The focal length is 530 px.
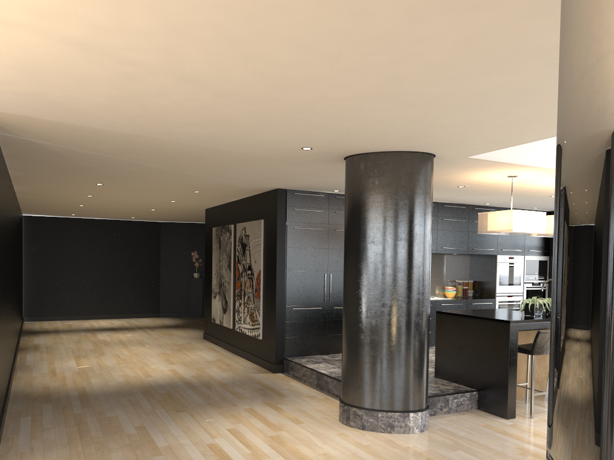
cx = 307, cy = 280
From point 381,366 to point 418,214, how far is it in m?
1.52

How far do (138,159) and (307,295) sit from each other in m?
3.32

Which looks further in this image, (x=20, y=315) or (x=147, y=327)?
(x=147, y=327)

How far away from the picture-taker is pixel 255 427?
17.3ft

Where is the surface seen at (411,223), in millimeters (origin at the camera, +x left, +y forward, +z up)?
(-1002, 5096, 555)

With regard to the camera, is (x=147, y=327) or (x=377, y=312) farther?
(x=147, y=327)

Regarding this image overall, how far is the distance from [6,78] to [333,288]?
18.6 ft

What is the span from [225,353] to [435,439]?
522 centimetres

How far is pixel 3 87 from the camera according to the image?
11.0 ft

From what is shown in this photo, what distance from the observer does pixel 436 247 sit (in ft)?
29.9

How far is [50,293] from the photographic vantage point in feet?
45.5

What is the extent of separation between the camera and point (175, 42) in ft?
8.58

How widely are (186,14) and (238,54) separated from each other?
48 cm

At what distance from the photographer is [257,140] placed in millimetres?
4708

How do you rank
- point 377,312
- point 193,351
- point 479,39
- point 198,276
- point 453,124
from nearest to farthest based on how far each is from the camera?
point 479,39 → point 453,124 → point 377,312 → point 193,351 → point 198,276

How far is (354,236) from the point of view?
5.29 m

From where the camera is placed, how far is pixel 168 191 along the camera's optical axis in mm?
8326

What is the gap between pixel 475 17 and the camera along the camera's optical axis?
2293 mm

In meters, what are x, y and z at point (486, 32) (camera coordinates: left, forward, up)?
(-0.83, 2.45, 1.15)

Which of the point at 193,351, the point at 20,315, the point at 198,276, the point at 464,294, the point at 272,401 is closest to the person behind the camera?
the point at 272,401

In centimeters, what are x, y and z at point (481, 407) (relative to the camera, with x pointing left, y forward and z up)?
(-198, 601, -144)

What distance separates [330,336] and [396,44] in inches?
236
